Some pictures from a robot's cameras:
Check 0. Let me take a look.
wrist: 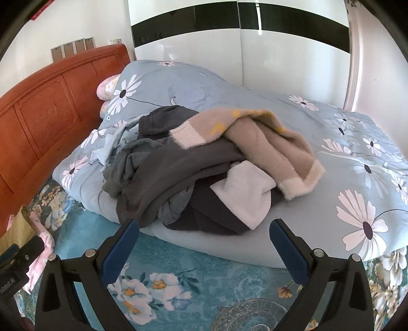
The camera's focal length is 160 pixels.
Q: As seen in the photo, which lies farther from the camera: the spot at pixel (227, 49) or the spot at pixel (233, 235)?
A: the spot at pixel (227, 49)
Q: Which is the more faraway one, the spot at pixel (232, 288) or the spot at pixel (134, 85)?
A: the spot at pixel (134, 85)
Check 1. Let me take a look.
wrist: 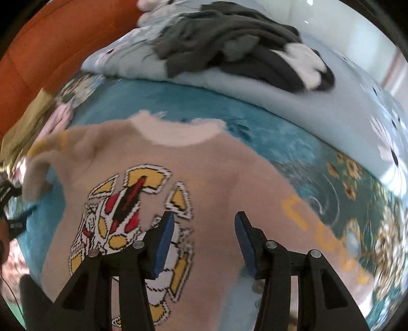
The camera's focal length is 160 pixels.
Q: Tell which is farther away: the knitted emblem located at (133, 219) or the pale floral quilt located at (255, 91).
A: the pale floral quilt
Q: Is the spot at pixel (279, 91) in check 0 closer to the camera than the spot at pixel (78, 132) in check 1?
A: no
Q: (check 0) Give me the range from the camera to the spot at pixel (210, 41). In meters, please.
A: 0.961 metres
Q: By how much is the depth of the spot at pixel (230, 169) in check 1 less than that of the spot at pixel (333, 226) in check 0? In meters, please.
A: 0.038 metres
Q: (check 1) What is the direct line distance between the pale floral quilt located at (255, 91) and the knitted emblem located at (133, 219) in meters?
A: 0.293 metres
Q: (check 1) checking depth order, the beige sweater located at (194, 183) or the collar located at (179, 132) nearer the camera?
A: the beige sweater
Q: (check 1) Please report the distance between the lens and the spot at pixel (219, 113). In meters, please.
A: 0.277 metres
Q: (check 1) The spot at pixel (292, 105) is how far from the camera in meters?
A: 0.232 metres
